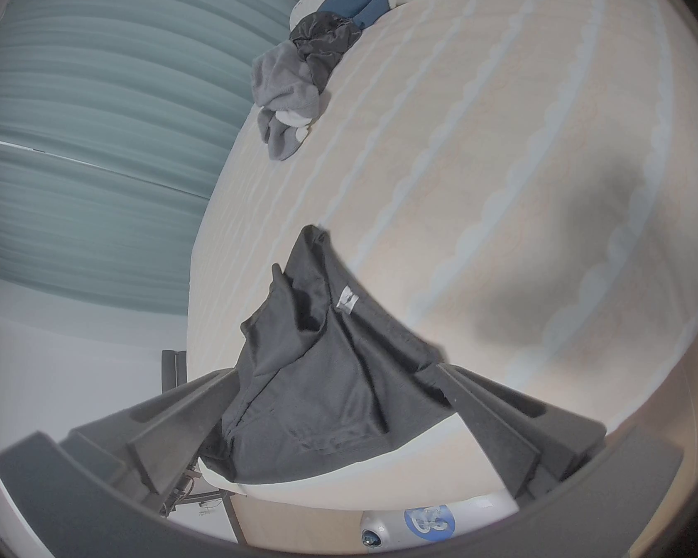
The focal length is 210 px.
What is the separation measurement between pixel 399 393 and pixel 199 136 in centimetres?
171.3

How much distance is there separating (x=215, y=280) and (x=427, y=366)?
658 millimetres

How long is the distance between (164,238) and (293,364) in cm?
196.3

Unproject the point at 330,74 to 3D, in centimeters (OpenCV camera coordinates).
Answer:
(-2.9, -39.8, 31.2)

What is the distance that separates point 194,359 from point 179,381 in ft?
5.501

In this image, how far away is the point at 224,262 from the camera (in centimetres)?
54.3

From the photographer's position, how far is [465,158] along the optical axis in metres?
0.139

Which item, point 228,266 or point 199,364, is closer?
point 228,266

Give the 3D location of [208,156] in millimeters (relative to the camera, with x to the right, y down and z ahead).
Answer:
(-981, -857, 1179)

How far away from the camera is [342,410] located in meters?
0.173

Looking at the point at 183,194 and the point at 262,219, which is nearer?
the point at 262,219

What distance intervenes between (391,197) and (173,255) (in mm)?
2159

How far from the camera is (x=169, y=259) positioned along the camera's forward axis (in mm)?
1598

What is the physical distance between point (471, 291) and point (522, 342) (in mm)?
44

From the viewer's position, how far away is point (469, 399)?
6.8cm

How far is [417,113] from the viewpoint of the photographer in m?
0.171

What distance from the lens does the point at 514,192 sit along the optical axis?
0.115 metres

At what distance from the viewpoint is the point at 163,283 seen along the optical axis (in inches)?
68.21

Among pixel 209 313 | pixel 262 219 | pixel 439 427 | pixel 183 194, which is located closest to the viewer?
pixel 439 427

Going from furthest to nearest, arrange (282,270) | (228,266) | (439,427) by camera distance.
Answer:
(228,266) → (282,270) → (439,427)

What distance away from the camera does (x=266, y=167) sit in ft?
1.404

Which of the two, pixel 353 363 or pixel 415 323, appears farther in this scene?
pixel 353 363

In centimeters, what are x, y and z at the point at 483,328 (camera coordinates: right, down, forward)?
(8.4, 3.1, 12.2)
